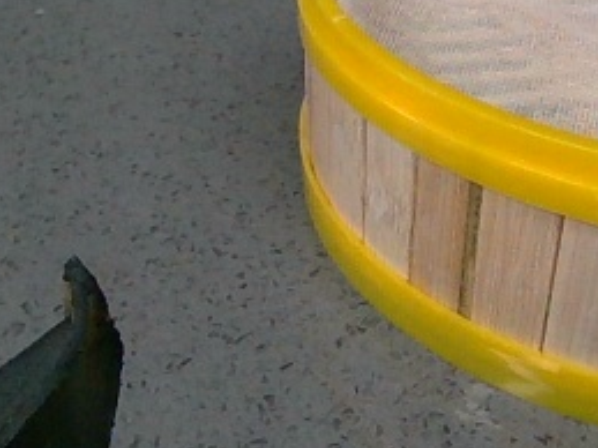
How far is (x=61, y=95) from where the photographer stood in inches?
12.67

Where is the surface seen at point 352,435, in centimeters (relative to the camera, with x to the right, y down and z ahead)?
(1.2, 4.5, 20.1)

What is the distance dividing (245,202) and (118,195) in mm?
37

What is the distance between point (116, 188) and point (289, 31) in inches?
4.59

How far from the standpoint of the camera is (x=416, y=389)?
0.690ft

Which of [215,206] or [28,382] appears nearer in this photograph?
[28,382]

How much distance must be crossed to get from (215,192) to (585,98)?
111 mm

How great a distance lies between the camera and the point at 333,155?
22.7 centimetres

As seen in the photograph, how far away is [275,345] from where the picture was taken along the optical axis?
223mm

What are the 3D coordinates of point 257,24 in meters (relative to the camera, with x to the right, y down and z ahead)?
(-0.016, -0.080, 0.366)

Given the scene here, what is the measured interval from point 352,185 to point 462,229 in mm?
38

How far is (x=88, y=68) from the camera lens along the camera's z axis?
1.112 ft

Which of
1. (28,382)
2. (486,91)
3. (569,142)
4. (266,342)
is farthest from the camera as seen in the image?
(486,91)

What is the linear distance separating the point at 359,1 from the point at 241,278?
94 millimetres

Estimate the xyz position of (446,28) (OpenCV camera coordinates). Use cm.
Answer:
(4.8, -6.3, 29.2)

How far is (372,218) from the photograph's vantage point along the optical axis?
217 mm

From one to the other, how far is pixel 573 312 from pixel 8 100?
0.696 feet

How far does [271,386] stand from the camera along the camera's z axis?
0.213m

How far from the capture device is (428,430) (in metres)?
0.201

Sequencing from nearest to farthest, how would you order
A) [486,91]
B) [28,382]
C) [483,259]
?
1. [28,382]
2. [483,259]
3. [486,91]

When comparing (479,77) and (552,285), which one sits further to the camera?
(479,77)

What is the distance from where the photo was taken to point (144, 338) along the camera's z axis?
22.7 centimetres

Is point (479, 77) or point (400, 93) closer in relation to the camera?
point (400, 93)
